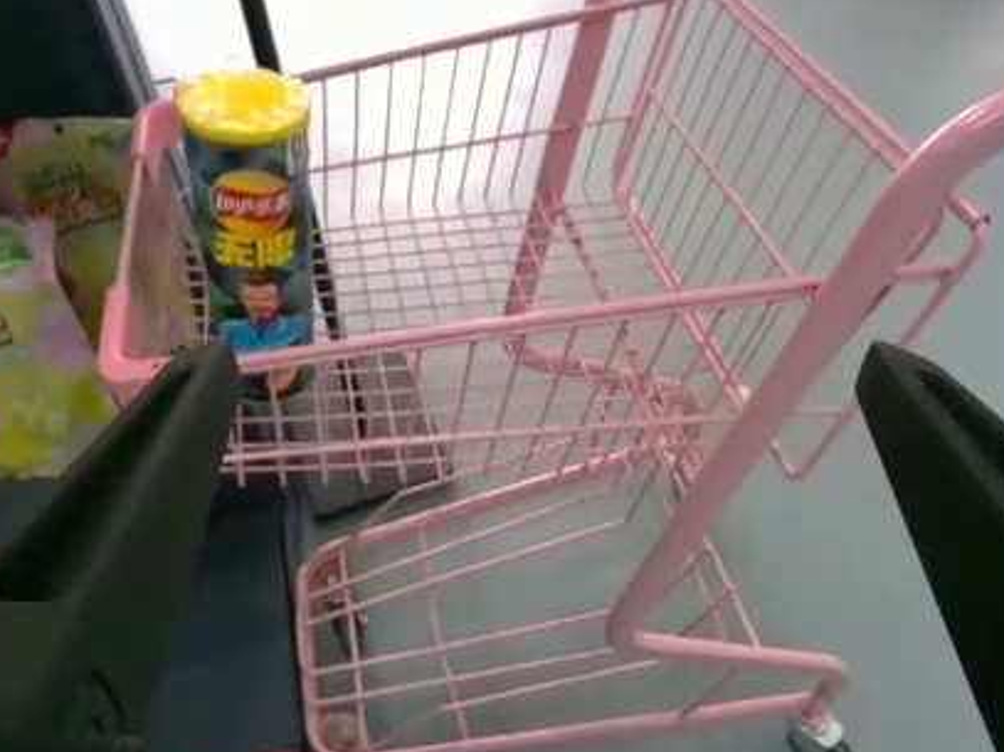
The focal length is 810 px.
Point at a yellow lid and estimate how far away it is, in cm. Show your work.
Location: (242, 107)
Edge pixels: (178, 107), (307, 107)
Apparent size = 307 - 178 = 129 px
Actual size: about 6.4 cm
Distance = focal length * actual size / apparent size = 810 * 6.4 / 129 = 40.2 cm
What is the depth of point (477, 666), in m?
1.03
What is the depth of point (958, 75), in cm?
214.7
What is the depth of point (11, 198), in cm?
65.0
